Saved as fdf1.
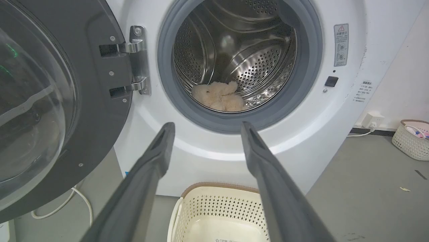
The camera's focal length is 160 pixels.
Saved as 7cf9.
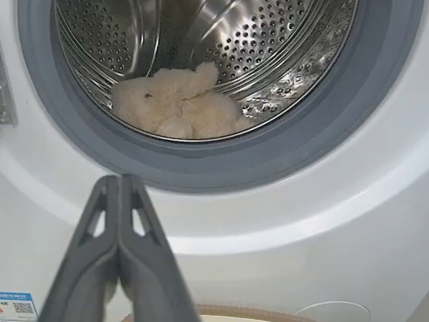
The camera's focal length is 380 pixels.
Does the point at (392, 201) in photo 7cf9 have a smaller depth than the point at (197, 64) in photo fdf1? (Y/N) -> Y.
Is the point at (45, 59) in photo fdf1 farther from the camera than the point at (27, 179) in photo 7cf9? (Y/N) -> N.
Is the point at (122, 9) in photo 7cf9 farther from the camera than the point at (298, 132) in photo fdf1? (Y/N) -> Y.
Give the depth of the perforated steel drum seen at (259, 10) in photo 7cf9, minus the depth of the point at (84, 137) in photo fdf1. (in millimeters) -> 403 mm.
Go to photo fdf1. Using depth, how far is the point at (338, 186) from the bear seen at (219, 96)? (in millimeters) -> 672 mm.
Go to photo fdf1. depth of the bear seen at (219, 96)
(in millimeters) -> 556 mm.
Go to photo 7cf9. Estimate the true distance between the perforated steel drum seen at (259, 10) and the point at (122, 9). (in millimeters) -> 241 mm.
